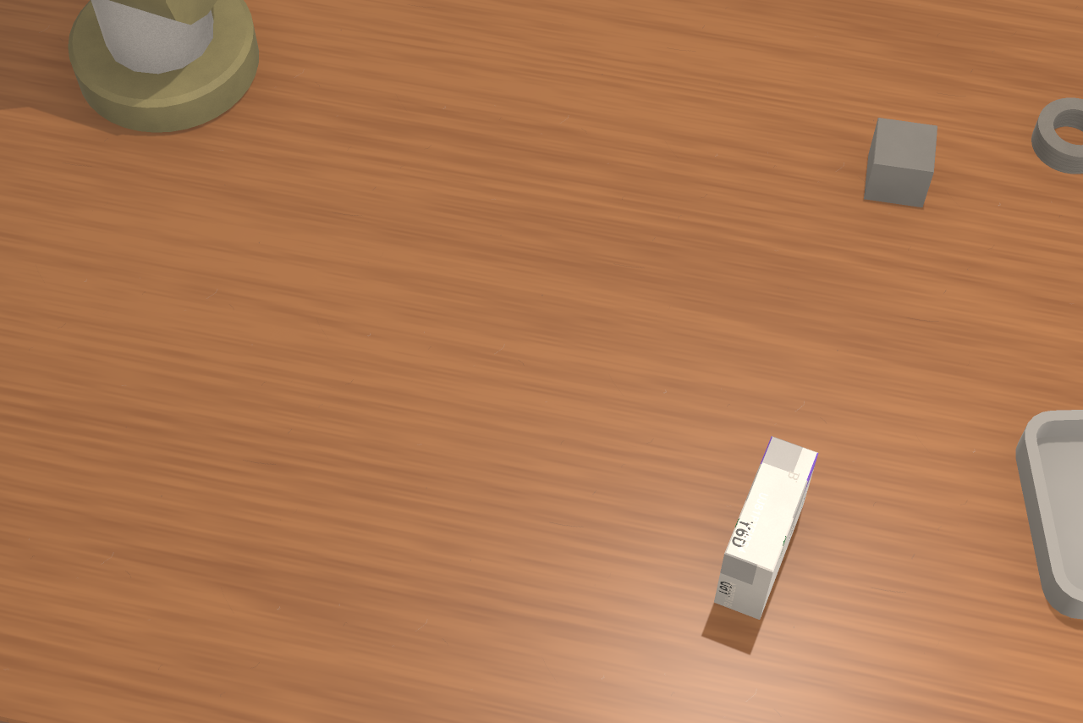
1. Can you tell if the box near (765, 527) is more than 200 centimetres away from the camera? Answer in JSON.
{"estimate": false}
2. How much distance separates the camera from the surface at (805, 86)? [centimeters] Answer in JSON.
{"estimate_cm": 120.2}
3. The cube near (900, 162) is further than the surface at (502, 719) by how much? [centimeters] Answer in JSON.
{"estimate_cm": 15.9}
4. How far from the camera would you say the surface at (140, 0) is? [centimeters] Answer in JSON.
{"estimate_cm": 107.6}
